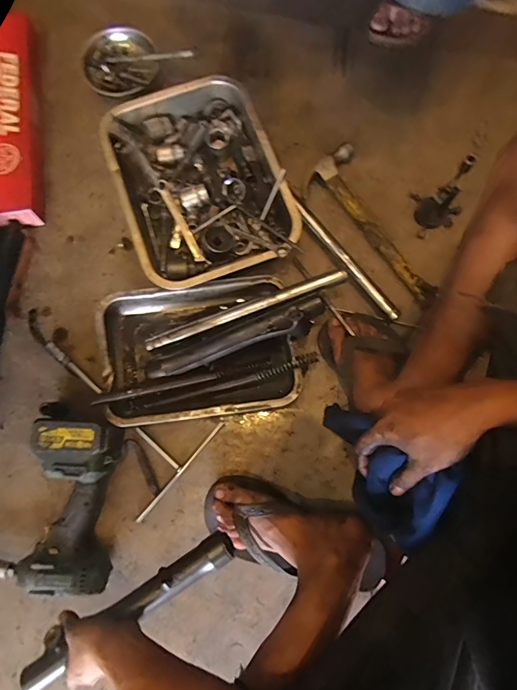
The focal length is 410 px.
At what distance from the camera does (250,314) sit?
0.665 metres

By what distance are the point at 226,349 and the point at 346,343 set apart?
0.194 meters

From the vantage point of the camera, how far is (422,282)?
70.4 cm

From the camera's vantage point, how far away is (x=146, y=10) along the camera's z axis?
0.920 m

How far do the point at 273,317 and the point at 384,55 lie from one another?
2.037ft

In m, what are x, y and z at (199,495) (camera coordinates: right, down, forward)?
(-0.094, 0.240, 0.659)

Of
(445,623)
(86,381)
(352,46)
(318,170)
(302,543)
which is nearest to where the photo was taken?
(445,623)

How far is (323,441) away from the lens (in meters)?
0.674

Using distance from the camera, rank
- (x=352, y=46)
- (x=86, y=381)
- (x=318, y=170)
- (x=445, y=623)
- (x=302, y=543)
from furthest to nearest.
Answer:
(x=352, y=46) > (x=318, y=170) > (x=86, y=381) > (x=302, y=543) > (x=445, y=623)

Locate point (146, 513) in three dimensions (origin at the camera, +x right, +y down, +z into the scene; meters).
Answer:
(-0.178, 0.268, 0.654)

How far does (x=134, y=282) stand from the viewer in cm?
75.4

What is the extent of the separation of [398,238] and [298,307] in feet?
0.810

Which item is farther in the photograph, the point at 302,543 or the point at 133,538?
the point at 133,538

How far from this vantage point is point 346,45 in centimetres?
84.8

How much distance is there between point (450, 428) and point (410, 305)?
1.322 ft

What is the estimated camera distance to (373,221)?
28.87 inches

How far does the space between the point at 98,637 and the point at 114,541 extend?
0.179 m

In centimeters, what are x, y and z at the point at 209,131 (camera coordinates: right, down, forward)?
(-9.1, -39.6, 76.8)

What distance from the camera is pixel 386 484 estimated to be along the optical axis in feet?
1.423

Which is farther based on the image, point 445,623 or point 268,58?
point 268,58

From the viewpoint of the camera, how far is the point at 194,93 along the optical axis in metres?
0.763

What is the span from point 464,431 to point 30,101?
92.7 cm

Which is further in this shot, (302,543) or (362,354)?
(362,354)
